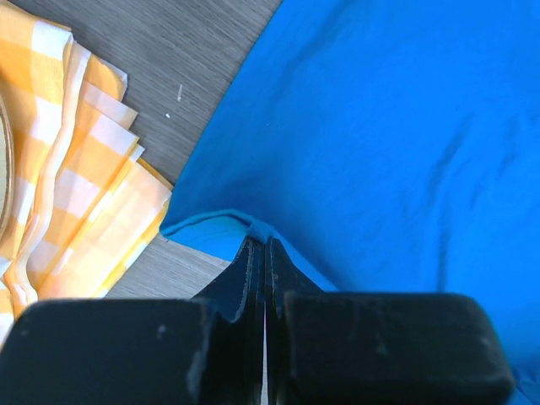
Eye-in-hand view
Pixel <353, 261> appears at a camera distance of 289mm.
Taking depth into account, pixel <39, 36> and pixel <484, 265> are 386mm apart.
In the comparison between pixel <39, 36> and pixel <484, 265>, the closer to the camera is pixel <39, 36>.
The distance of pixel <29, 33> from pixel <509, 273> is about 424mm.
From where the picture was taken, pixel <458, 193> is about 285mm away.
